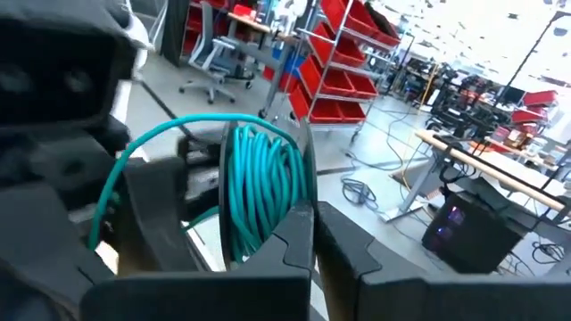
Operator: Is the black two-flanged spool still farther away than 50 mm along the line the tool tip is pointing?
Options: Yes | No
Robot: No
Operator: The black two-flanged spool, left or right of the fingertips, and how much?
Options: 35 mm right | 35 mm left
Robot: 35 mm left
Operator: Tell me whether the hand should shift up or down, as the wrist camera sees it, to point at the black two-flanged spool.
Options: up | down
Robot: up
